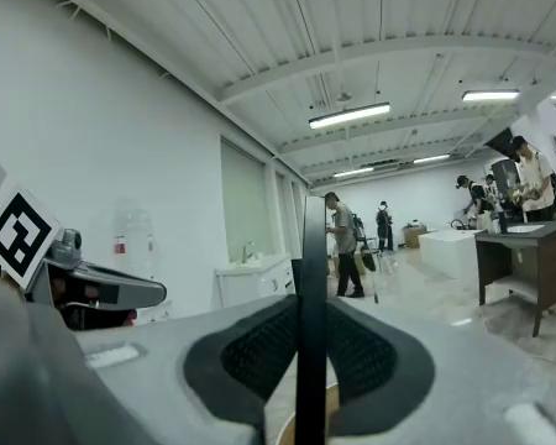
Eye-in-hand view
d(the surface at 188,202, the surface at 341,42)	2.33 meters
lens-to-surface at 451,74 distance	1.50 meters
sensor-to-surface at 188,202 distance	1.81 meters
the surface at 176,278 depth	1.55 meters
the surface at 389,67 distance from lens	1.65 meters
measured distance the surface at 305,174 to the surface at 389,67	3.47 meters
